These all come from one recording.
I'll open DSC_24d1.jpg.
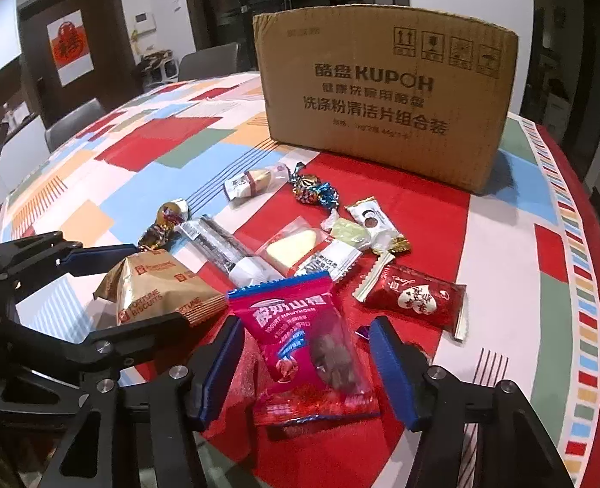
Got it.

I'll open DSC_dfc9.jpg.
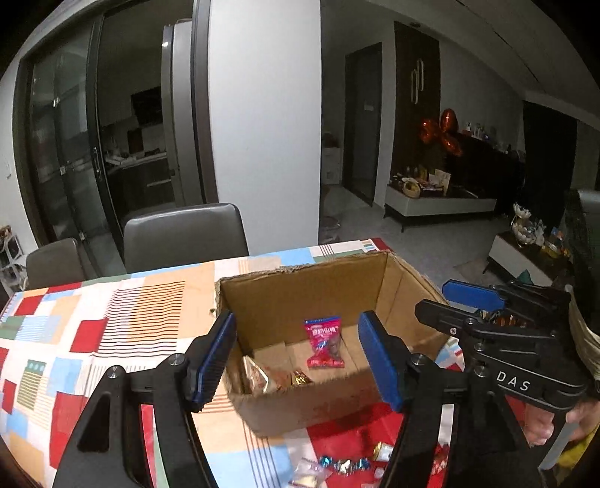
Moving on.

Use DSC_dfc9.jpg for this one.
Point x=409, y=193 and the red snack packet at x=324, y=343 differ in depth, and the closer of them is the red snack packet at x=324, y=343.
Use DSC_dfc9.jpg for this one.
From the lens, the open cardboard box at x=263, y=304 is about 28.7 centimeters away.
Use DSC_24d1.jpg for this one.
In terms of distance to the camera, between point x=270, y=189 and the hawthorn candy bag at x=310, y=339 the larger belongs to point x=270, y=189.
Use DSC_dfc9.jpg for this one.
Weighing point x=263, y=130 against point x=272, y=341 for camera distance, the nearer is point x=272, y=341.
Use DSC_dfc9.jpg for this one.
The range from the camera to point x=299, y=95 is 101.7 centimeters.
